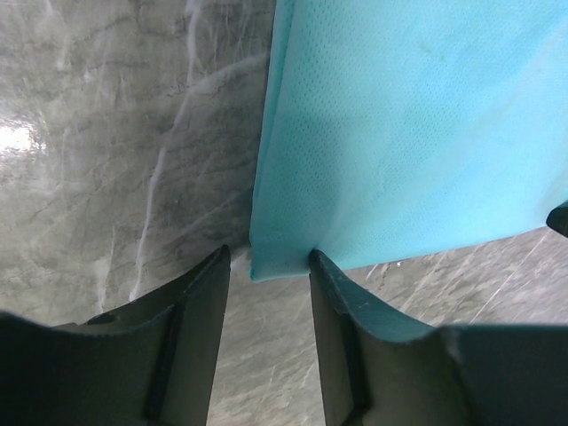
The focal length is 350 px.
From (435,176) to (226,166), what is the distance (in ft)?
0.32

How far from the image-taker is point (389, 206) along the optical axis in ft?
0.54

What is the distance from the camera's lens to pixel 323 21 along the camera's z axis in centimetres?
10.8

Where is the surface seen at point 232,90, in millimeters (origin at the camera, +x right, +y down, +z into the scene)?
(-17, -42, 115)

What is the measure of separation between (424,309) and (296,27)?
219 millimetres

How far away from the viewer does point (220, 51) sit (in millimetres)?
107

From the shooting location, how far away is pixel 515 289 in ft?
0.99

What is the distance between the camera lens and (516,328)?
3.3cm

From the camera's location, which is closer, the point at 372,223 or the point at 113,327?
the point at 113,327

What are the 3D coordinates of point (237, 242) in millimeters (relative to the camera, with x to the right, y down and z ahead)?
(-20, 12, 152)

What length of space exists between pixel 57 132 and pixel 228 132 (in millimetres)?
52

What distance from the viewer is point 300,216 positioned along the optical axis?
148 millimetres

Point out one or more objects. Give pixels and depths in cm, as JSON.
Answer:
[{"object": "teal cloth", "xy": [408, 133], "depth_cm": 14.3}]

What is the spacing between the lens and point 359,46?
116 millimetres

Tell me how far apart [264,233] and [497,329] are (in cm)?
11.9

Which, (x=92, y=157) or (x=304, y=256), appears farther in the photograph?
(x=304, y=256)

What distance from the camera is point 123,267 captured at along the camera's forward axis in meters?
0.14
